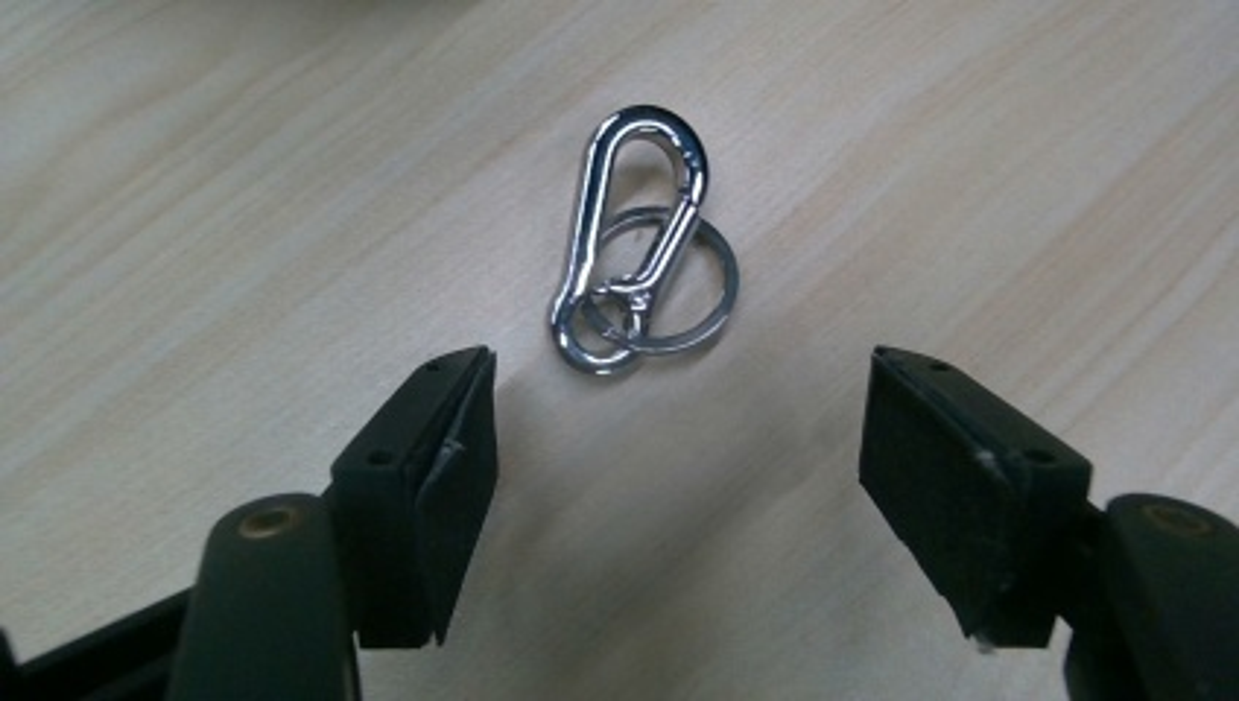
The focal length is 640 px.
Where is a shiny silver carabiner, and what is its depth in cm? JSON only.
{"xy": [644, 124], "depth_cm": 11.7}
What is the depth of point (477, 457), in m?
0.09
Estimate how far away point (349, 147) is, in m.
0.12
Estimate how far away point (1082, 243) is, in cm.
12.9
